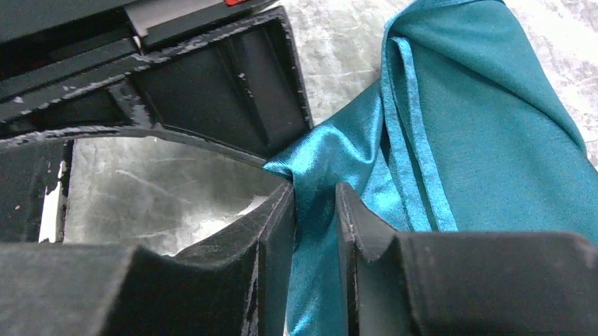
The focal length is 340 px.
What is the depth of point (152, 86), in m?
0.119
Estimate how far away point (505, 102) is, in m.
0.159
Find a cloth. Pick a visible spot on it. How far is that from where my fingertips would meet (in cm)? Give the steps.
Where the fingertips would meet: pixel (316, 190), depth: about 14.9 cm
Cloth: pixel (452, 145), depth: about 15.9 cm
Ahead = object depth - fingertip depth = 15.9 - 14.9 = 1.0 cm
Right of the fingertips: about 6.4 cm
Down from the fingertips: about -2.0 cm
Straight-line distance = sqrt(ahead^2 + right^2 + down^2) = sqrt(1.0^2 + 6.4^2 + (-2.0)^2) = 6.8 cm
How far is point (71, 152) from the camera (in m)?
0.204
